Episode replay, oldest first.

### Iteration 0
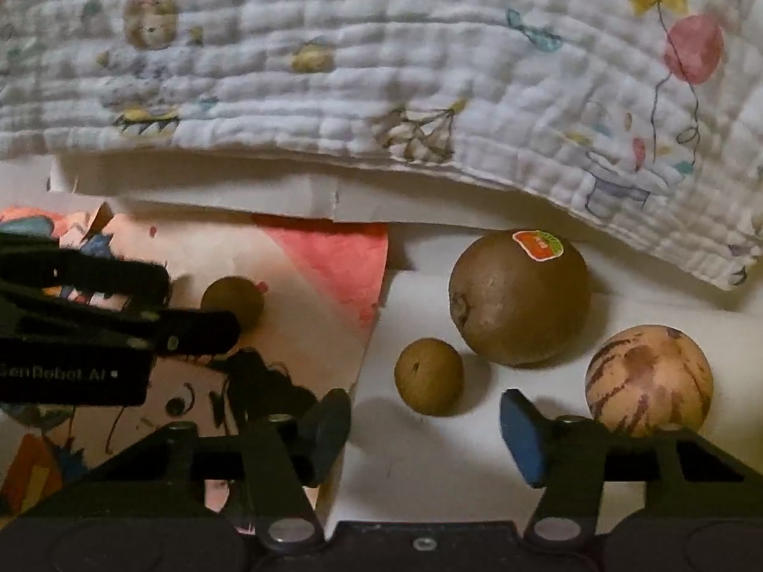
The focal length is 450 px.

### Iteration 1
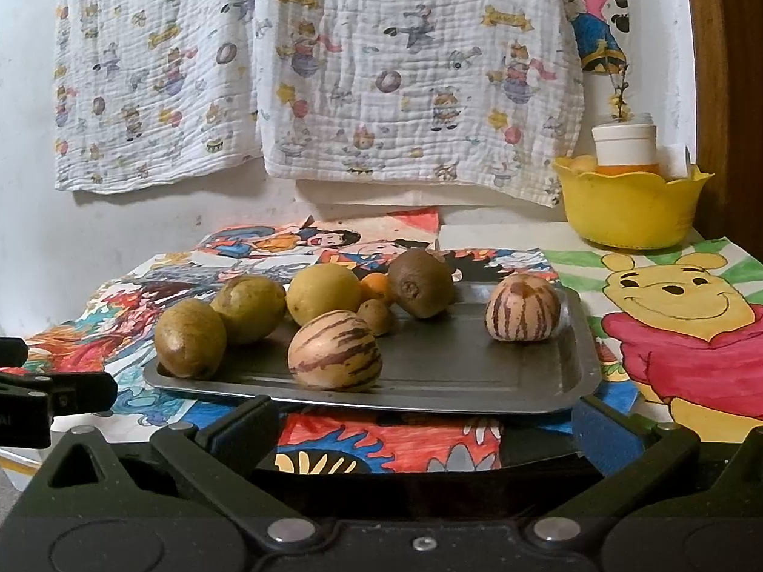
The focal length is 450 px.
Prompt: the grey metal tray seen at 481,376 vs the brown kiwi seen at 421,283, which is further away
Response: the brown kiwi

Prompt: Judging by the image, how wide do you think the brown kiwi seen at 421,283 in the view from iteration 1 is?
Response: roughly 2 inches

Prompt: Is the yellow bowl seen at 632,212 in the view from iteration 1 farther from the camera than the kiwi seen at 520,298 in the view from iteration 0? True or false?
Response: true

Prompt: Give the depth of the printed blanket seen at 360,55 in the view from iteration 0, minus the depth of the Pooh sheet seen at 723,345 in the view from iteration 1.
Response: -6 inches

